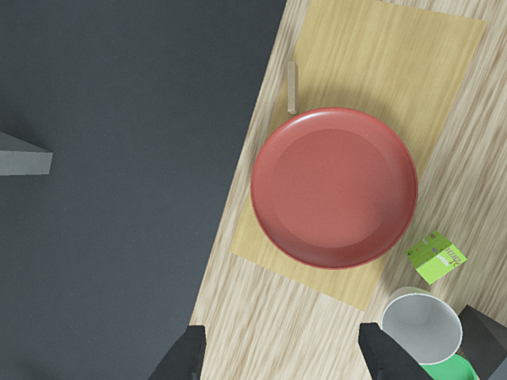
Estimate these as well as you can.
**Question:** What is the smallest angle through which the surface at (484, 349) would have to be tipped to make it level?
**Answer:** 90 degrees

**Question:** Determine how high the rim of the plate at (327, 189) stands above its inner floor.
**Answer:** 0.016 m

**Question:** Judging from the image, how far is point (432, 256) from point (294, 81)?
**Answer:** 0.298 m

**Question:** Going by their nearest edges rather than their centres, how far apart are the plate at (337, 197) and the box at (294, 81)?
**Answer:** 0.005 m

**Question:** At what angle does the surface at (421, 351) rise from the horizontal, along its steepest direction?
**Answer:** 78 degrees

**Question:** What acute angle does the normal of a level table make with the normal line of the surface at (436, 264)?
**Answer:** 0 degrees

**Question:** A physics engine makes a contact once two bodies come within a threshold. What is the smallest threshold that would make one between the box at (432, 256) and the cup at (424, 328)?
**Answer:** 0.016 m

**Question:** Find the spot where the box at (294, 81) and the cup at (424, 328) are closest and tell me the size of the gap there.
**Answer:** 0.292 m

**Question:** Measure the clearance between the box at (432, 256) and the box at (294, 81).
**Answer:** 0.263 m

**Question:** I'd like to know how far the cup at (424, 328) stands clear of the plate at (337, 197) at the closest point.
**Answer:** 0.050 m

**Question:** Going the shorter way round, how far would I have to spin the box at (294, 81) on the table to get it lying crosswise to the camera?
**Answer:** 89 degrees

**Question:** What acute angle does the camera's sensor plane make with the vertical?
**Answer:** 72 degrees

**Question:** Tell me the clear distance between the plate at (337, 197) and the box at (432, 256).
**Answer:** 0.021 m

